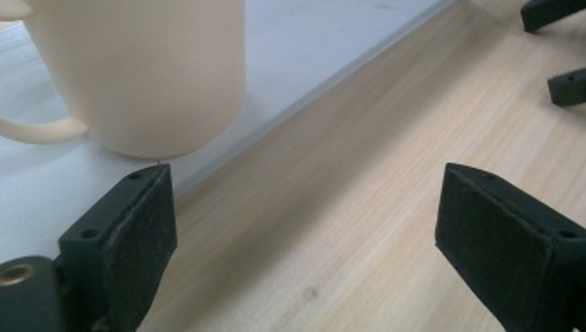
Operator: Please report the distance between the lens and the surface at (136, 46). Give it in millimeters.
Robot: 113 mm
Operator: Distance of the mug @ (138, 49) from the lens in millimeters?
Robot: 114 mm
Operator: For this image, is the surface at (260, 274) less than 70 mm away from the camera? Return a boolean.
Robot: false
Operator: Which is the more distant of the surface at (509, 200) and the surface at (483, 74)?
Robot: the surface at (483, 74)
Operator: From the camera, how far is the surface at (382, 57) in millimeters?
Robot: 256 mm
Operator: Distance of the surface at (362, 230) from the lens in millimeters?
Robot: 178 mm
